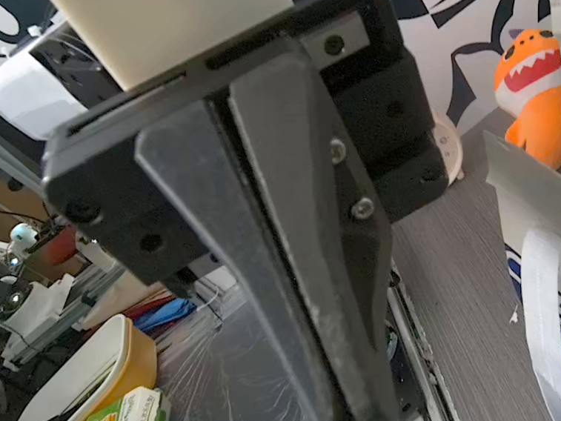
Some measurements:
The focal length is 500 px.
the spot at pixel (532,308) vs the spot at pixel (332,379) farther	spot at pixel (532,308)
direct distance the spot at pixel (259,246)–the spot at pixel (119,313) (mm)	1068
depth reading for the spot at pixel (295,179) (mm)	110
the spot at pixel (259,246) z-depth (mm)	107
closest to lens, the spot at pixel (261,142) or the spot at pixel (528,284)	spot at pixel (261,142)
the spot at pixel (119,313) depth value (mm)	1119
the spot at pixel (532,308)–the spot at pixel (295,179) distance (mm)	215
